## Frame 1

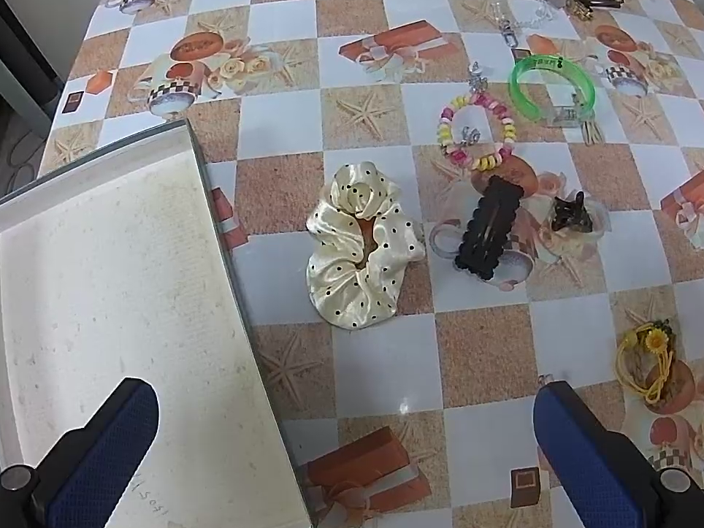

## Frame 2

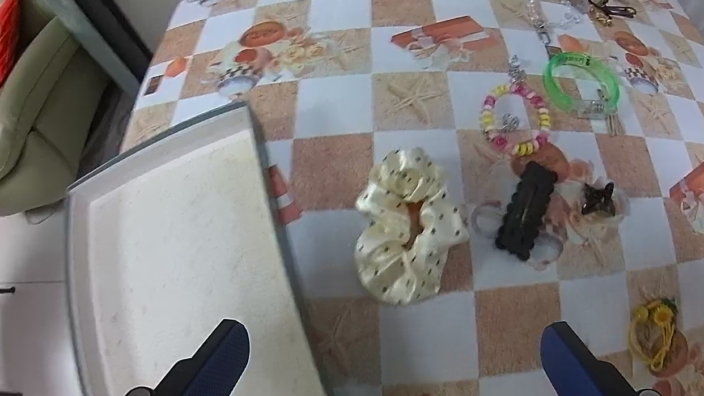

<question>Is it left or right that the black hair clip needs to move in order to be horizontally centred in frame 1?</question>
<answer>left</answer>
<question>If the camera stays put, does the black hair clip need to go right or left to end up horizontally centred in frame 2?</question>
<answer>left</answer>
